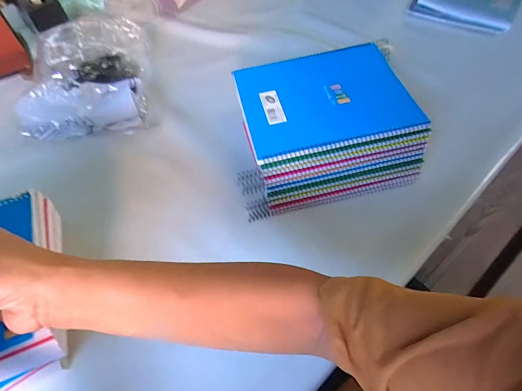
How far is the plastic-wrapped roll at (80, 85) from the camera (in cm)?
66.0
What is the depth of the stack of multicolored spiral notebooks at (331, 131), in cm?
53.4
